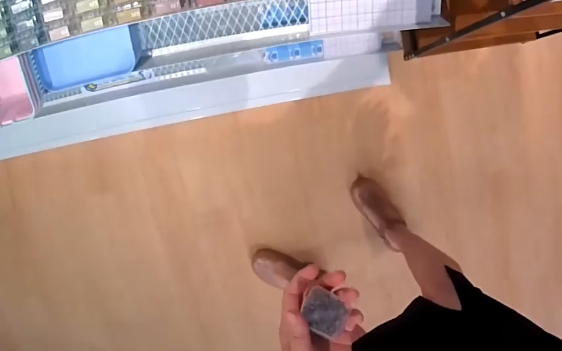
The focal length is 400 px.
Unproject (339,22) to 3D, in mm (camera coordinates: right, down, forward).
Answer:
(89, -251, 623)

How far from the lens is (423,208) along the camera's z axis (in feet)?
3.878

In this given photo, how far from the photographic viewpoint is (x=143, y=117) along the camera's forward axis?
3.697 ft

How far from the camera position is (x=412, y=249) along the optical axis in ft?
3.082

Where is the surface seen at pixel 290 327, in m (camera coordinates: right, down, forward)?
(0.000, 0.139, 0.353)

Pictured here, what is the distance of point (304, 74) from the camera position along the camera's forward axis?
1.075 m

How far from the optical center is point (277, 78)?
1080mm

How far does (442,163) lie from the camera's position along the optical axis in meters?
1.172

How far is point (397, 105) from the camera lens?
113.8 cm

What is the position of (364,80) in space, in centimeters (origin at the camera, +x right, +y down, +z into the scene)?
(23.5, -27.2, 110.7)

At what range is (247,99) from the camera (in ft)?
3.627

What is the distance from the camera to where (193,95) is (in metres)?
1.116

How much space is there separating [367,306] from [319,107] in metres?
0.595
